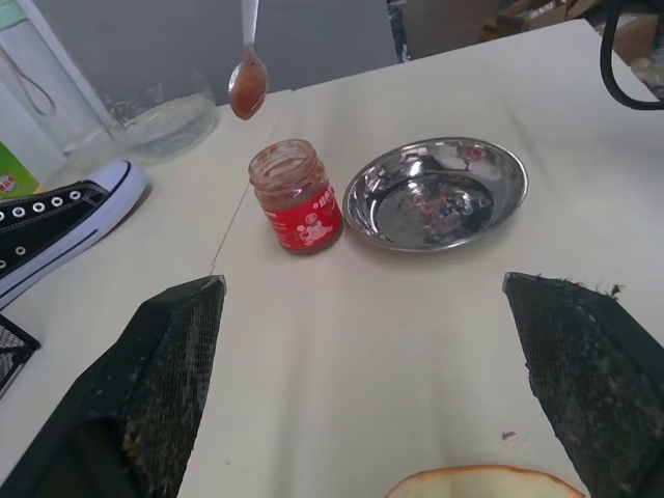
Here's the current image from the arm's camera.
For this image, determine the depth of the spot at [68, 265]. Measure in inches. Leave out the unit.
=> 18.0
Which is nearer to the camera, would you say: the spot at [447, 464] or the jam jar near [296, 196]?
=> spot at [447, 464]
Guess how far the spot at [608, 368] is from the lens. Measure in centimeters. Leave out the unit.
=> 6.4
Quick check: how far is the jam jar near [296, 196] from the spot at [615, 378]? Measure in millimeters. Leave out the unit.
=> 253
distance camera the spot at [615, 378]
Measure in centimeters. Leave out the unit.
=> 6.3
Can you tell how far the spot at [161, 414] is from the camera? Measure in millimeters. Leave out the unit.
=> 65
